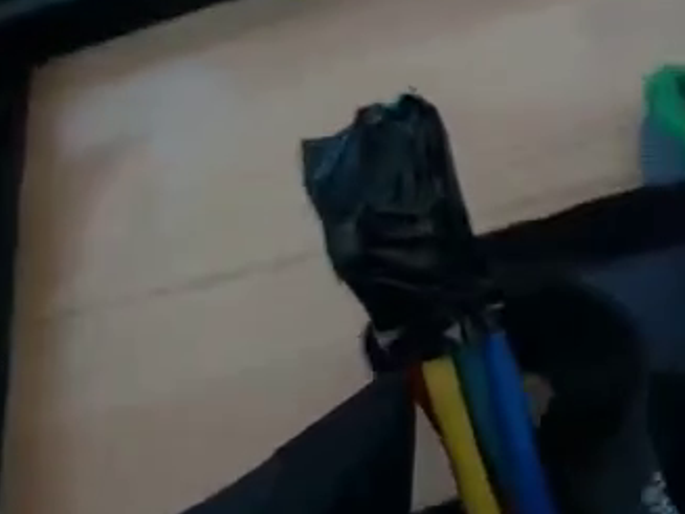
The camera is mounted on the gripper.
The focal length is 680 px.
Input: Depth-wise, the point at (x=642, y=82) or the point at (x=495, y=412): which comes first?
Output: The point at (x=495, y=412).
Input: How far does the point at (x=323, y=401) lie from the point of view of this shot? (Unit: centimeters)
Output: 15.2 cm.
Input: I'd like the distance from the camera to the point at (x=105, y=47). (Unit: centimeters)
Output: 22.3 cm.
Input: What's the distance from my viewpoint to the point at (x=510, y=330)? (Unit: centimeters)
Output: 10.7 cm.
